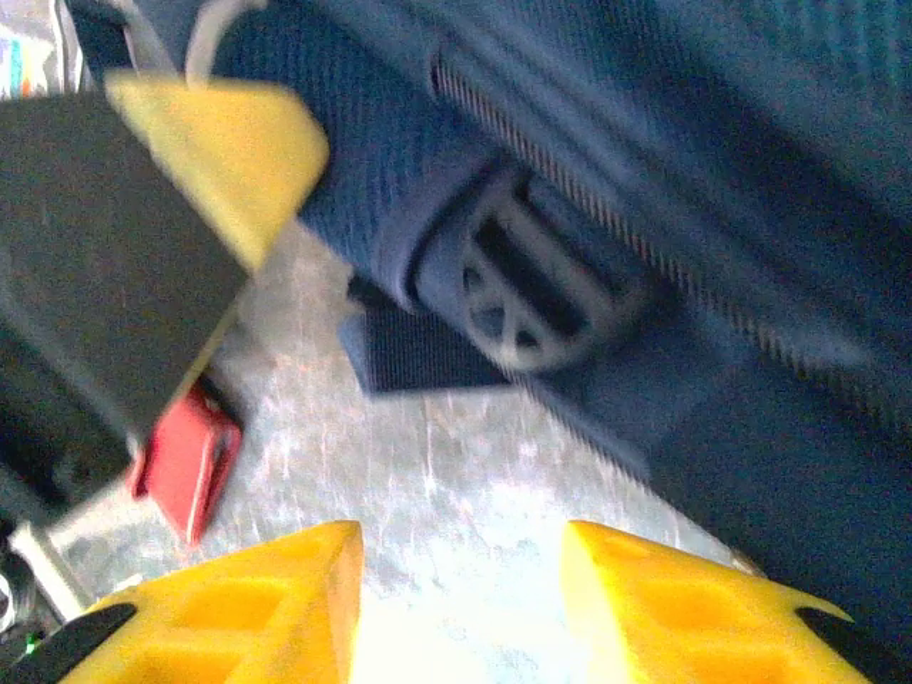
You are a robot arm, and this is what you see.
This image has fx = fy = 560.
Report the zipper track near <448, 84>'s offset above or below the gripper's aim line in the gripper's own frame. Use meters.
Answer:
0.07 m up
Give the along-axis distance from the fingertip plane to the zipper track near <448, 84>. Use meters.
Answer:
0.03 m
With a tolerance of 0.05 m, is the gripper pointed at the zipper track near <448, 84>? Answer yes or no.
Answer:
no
